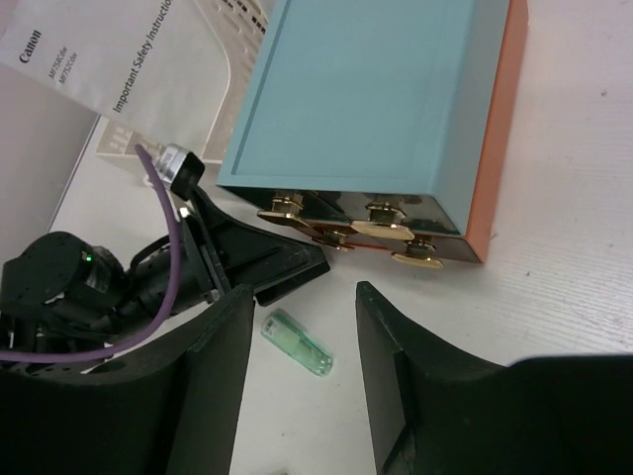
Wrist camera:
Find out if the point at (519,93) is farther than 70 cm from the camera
nope

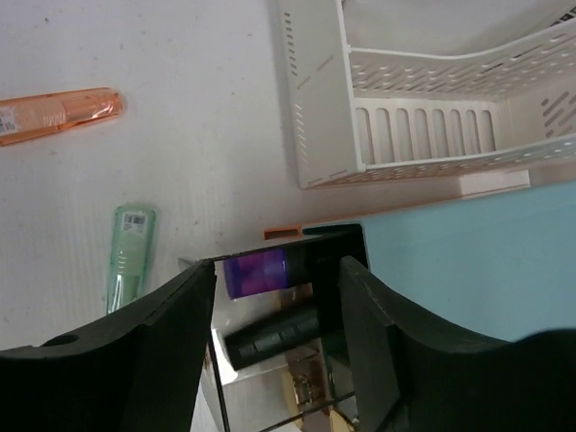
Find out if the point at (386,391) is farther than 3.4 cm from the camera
yep

